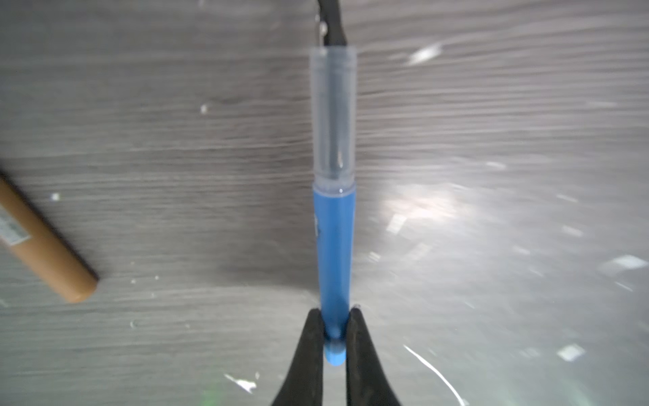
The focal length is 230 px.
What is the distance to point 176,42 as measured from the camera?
66mm

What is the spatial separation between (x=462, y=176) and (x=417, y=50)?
45 millimetres

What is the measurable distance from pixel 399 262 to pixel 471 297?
0.144 feet

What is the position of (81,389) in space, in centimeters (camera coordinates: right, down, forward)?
(-14.6, 10.6, 13.1)

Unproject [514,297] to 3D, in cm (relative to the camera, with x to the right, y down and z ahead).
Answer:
(9.1, 4.8, 11.2)

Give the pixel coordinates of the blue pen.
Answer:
(333, 246)

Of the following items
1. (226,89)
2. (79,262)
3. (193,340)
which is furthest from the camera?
(193,340)

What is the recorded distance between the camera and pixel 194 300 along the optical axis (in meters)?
0.107

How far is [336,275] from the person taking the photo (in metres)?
0.073

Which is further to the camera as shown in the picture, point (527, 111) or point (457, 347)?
point (457, 347)

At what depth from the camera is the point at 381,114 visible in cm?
7.6

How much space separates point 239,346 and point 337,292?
8.2 cm

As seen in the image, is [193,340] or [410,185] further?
[193,340]

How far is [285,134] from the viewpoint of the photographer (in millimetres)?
78

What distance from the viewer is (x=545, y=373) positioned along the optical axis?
5.44 inches

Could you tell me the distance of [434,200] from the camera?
0.089m

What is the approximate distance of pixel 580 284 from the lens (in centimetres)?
11.0

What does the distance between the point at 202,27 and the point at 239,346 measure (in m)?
0.134
